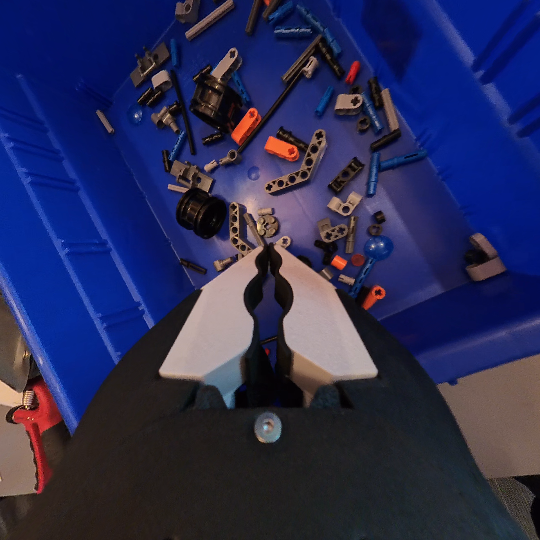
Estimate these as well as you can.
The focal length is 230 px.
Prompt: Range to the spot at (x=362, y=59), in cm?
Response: About 13.4 cm

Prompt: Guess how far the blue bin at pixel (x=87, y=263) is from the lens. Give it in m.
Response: About 0.132 m

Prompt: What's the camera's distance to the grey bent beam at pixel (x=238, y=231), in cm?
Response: About 16.3 cm

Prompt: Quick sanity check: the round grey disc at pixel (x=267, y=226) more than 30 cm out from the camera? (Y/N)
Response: N

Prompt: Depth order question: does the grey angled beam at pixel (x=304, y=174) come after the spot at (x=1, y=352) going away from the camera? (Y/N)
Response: N

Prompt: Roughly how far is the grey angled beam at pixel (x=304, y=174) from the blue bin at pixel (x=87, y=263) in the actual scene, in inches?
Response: About 5.6 in

